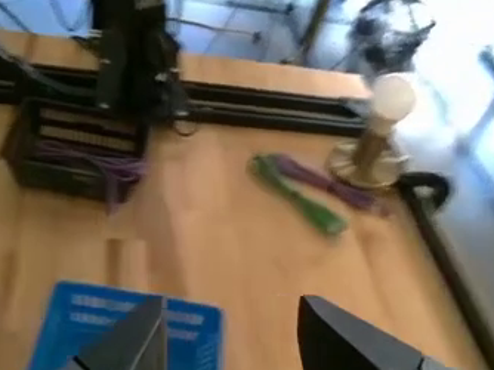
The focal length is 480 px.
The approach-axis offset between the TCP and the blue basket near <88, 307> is 291 millimeters.
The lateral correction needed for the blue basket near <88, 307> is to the left.
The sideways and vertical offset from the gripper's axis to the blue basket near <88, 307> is 108 millimeters to the left and 162 millimeters down.
